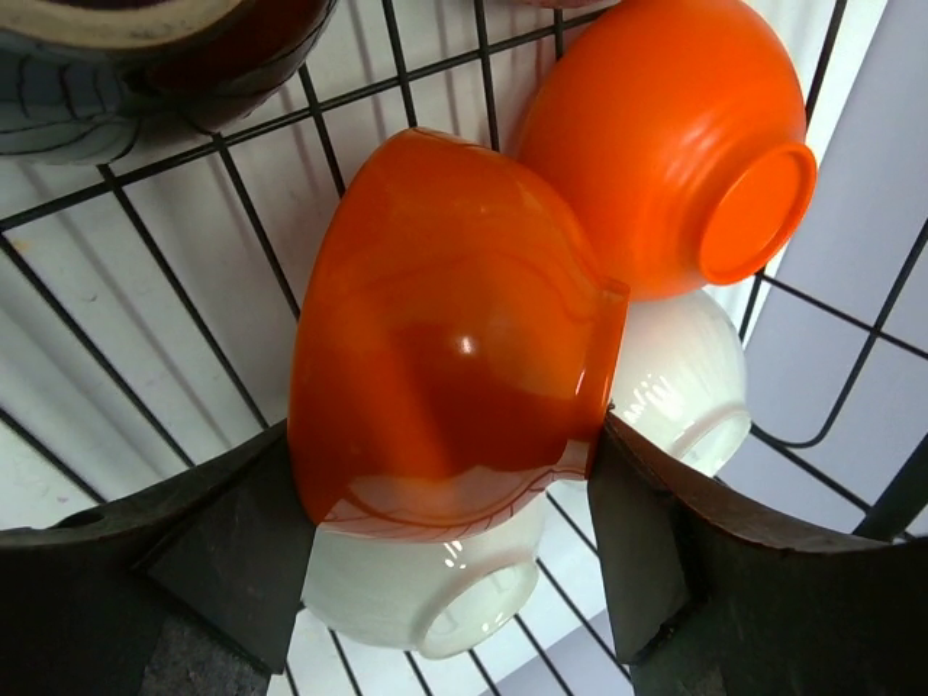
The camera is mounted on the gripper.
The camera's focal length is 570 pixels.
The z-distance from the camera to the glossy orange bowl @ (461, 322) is 108 millimeters.
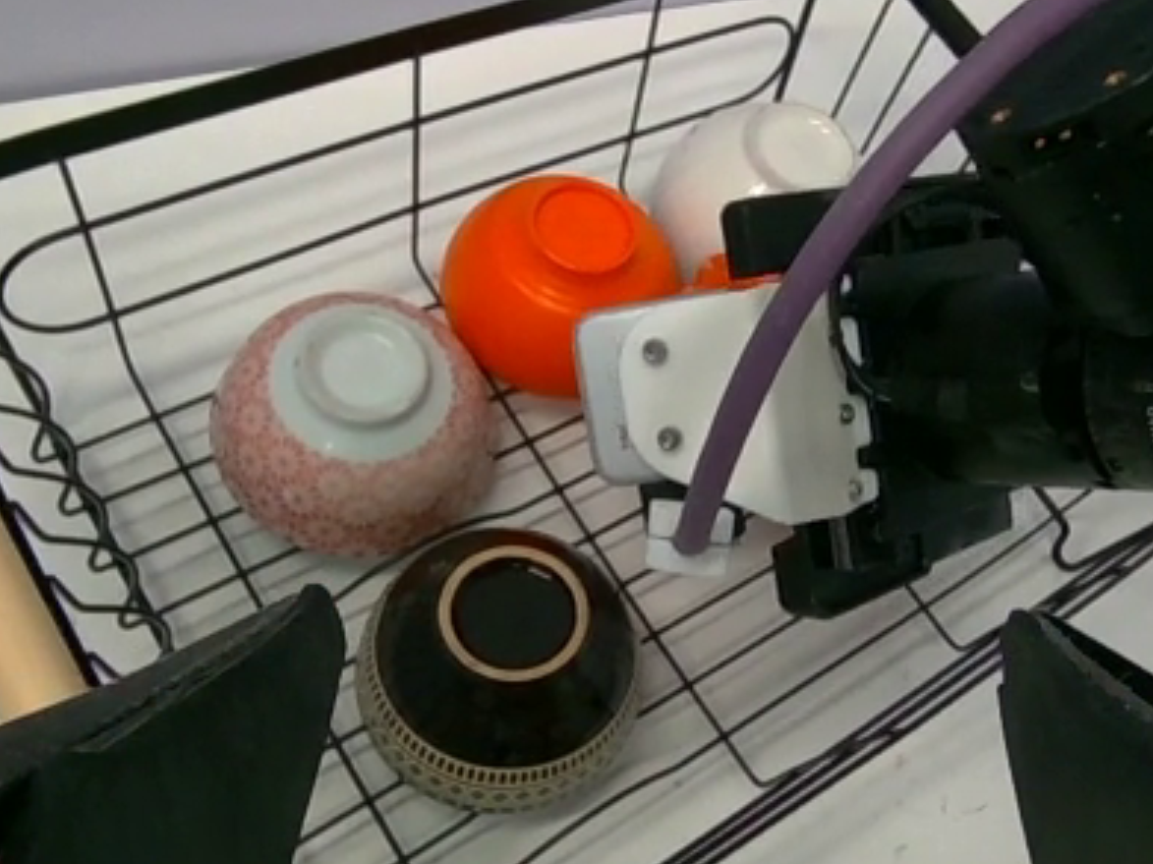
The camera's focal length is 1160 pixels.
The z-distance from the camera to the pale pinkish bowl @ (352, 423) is 439 millimeters.
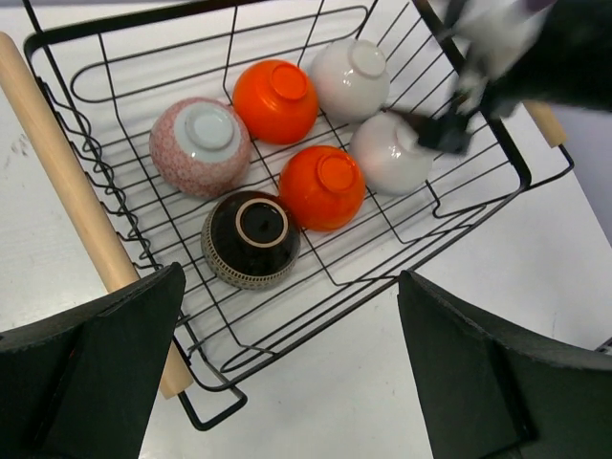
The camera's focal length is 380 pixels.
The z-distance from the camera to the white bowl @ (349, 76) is 474 millimeters.
